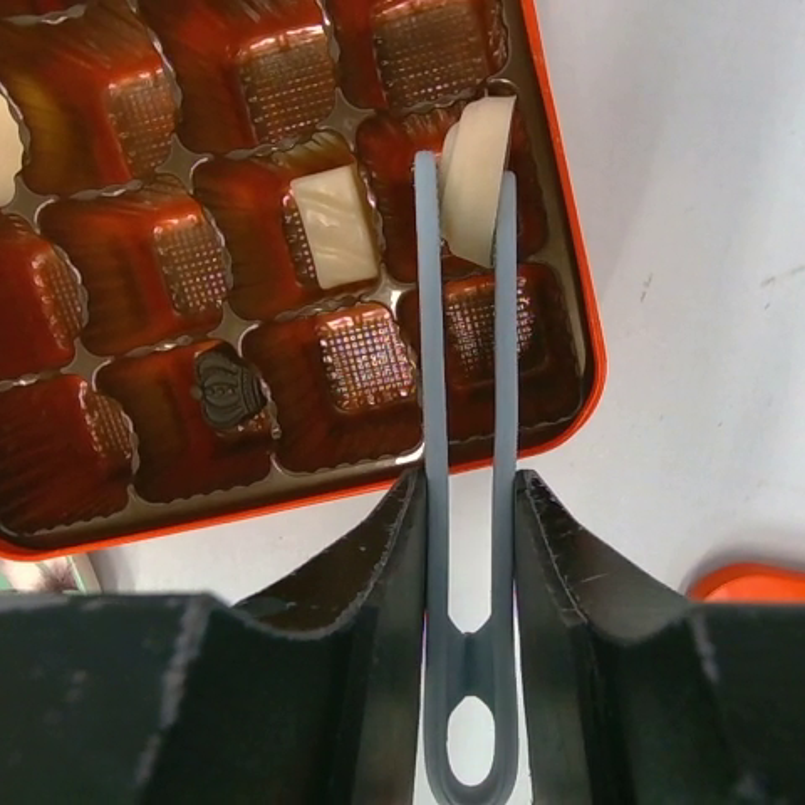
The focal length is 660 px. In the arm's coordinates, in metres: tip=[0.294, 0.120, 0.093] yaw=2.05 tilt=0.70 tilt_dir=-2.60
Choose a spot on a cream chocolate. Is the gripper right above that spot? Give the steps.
Cream chocolate: at (473, 176)
Going straight down, the gripper lands at: (476, 458)
Gap right in the image ≈ 0.000 m
Gap up in the image ≈ 0.068 m
Image right, in the arm's axes = (cos(yaw), sin(yaw)) = (cos(2.05), sin(2.05)) = (-0.461, 0.887)
Image up, in the arm's axes = (-sin(yaw), cos(yaw)) = (-0.887, -0.461)
Move = gap right · image right + gap up · image up = 0.000 · (-0.461, 0.887) + 0.068 · (-0.887, -0.461) = (-0.060, -0.031) m
Target = tip + move = (0.294, 0.120) + (-0.060, -0.031) = (0.234, 0.089) m
Length of the move = √((-0.060)² + (-0.031)²) = 0.068 m
Lined up (within 0.02 m)? 0.068 ≥ 0.02, so no
